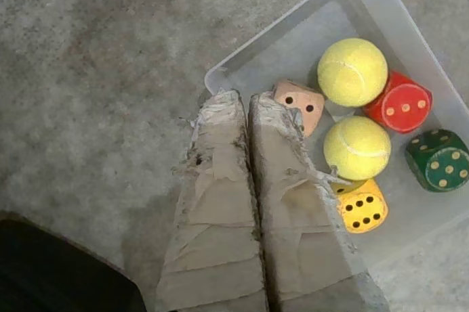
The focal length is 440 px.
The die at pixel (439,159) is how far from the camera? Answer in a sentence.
The die at pixel (439,159) lies at roughly 42.6 cm from the camera.
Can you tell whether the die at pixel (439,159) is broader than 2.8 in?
no
